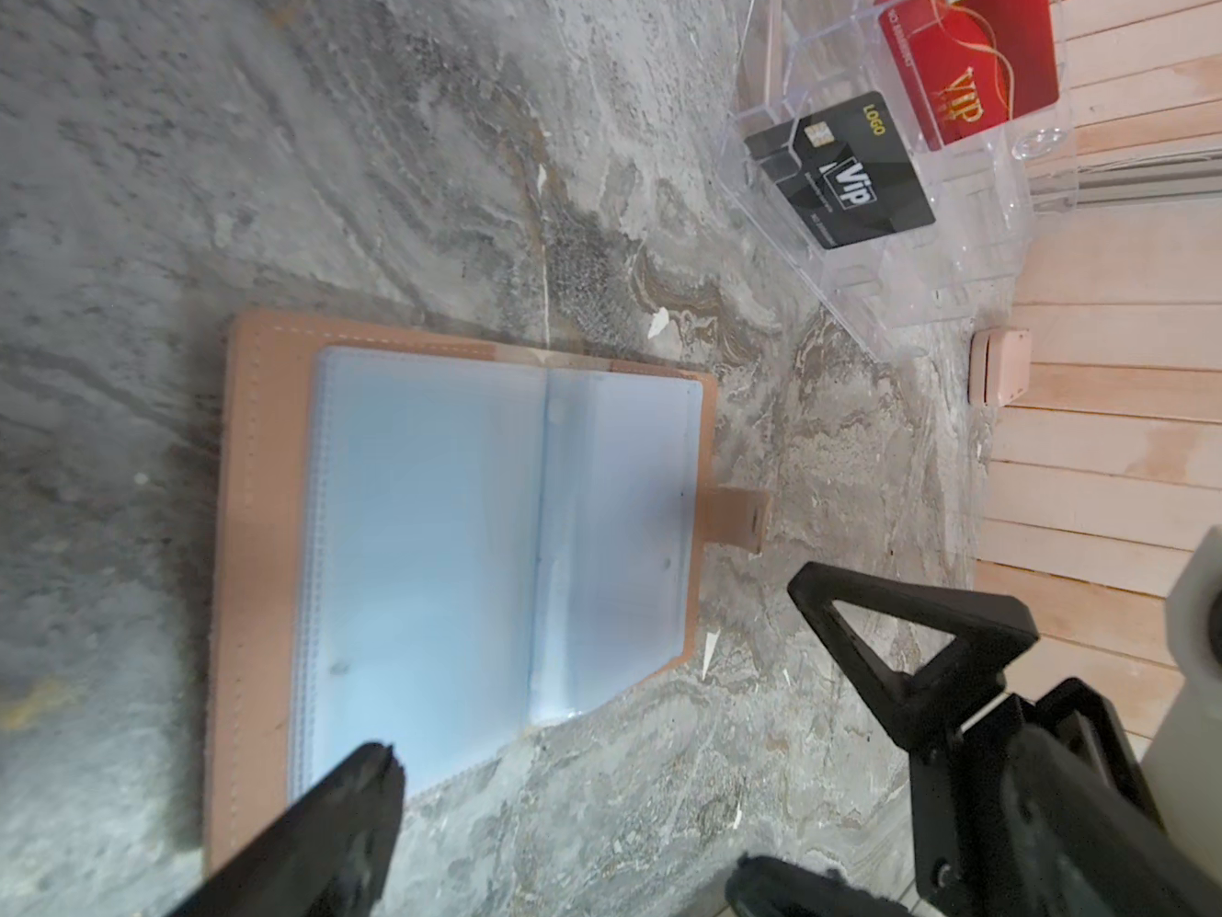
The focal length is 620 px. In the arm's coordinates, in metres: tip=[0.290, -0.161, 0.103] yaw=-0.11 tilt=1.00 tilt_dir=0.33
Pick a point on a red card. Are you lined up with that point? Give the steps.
Red card: at (970, 36)
Going straight down, the gripper lands at: (430, 635)
Error right in the picture ~ 0.184 m
Error up in the picture ~ 0.167 m
Picture right, in the arm's axes = (cos(yaw), sin(yaw)) = (cos(-0.11), sin(-0.11)) = (0.994, -0.110)
Picture up, in the arm's axes = (-sin(yaw), cos(yaw)) = (0.110, 0.994)
Move = error right * picture right + error up * picture up = 0.184 * (0.994, -0.110) + 0.167 * (0.110, 0.994) = (0.201, 0.146) m
Target = tip + move = (0.290, -0.161) + (0.201, 0.146) = (0.491, -0.015) m
Distance to move = sqrt(0.201**2 + 0.146**2) = 0.248 m
Lined up (within 0.02 m)? 0.248 >= 0.02, so no
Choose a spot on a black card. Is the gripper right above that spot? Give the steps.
Black card: at (836, 158)
Going straight down, the gripper lands at: (430, 635)
Error right in the picture ~ 0.164 m
Error up in the picture ~ 0.129 m
Picture right, in the arm's axes = (cos(yaw), sin(yaw)) = (cos(-0.11), sin(-0.11)) = (0.994, -0.110)
Picture up, in the arm's axes = (-sin(yaw), cos(yaw)) = (0.110, 0.994)
Move = error right * picture right + error up * picture up = 0.164 * (0.994, -0.110) + 0.129 * (0.110, 0.994) = (0.177, 0.110) m
Target = tip + move = (0.290, -0.161) + (0.177, 0.110) = (0.467, -0.051) m
Distance to move = sqrt(0.177**2 + 0.110**2) = 0.208 m
Lined up (within 0.02 m)? 0.208 >= 0.02, so no
